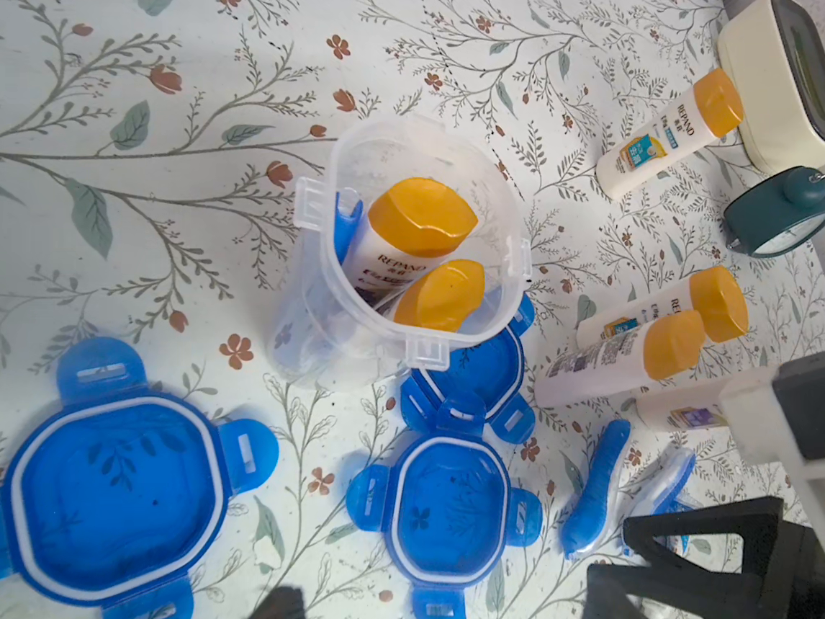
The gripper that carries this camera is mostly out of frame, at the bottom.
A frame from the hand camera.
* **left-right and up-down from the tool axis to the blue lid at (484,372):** right 1.7cm, then down 7.6cm
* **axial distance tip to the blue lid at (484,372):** 21.0cm
